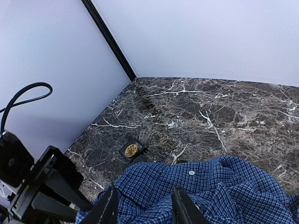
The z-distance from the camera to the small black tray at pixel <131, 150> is 45.6 centimetres.
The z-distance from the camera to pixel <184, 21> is 46.6 centimetres.
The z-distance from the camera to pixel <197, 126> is 42.8 centimetres.
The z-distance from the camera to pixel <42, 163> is 15.1 centimetres.
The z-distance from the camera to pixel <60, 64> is 60.4 centimetres.
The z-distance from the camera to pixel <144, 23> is 57.2 centimetres.
